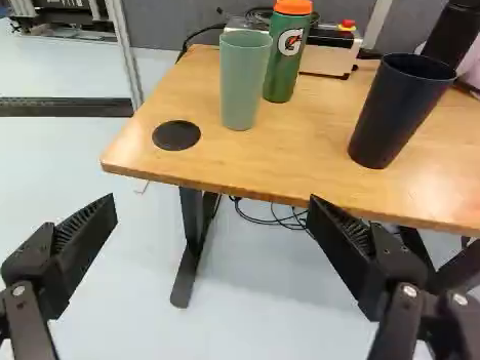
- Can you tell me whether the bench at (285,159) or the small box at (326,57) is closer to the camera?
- The bench is closer.
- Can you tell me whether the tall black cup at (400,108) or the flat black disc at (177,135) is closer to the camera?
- The tall black cup is closer.
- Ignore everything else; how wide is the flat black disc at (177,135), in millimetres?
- Best guess: 93 millimetres.
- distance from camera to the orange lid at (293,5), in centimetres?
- About 43.6 centimetres from the camera.
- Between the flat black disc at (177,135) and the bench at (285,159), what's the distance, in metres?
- roughly 0.203 metres
